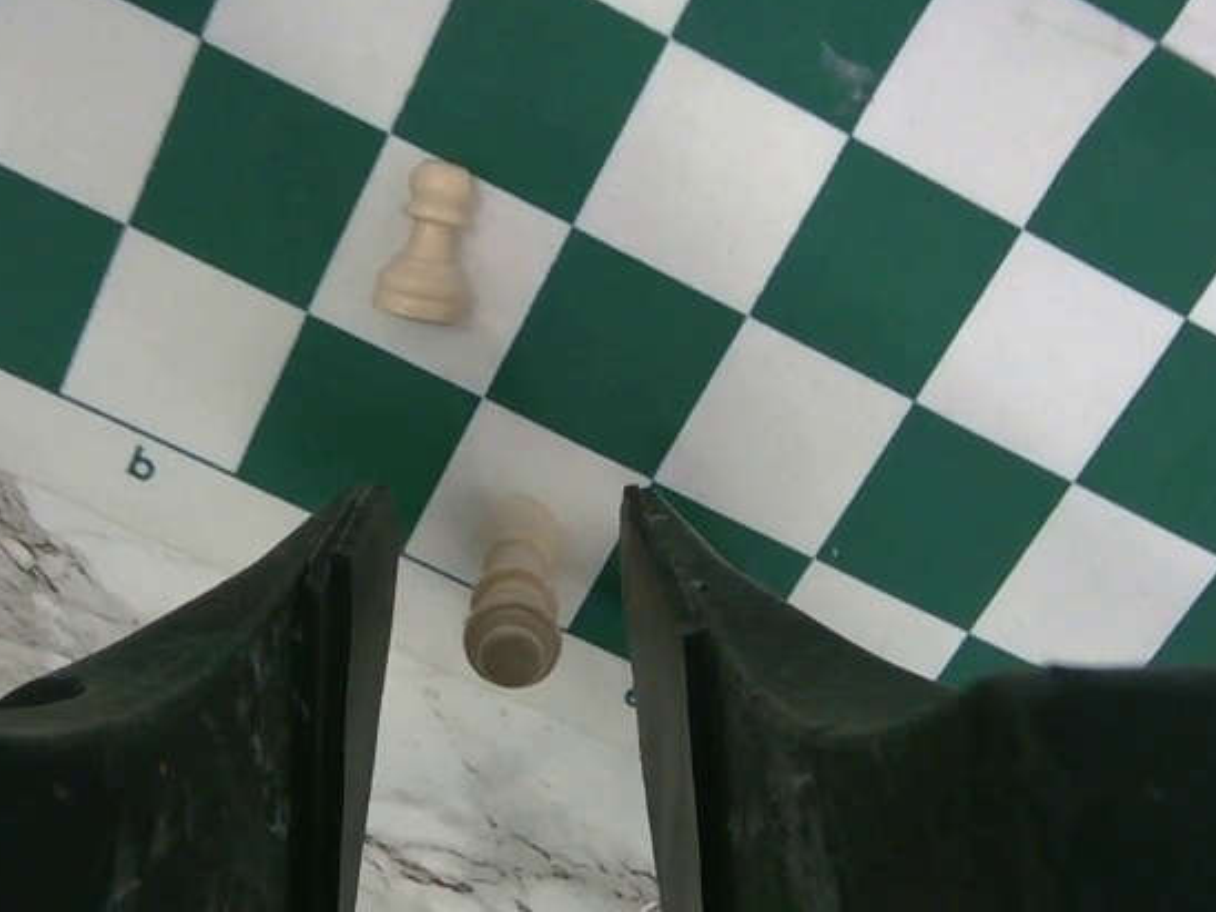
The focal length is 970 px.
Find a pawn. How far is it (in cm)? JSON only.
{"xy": [418, 280], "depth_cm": 17.6}
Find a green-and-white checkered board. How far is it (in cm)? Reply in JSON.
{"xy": [959, 140], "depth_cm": 17.2}
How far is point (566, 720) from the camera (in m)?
0.20
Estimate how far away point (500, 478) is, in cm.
19.1
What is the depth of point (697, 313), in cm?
18.2
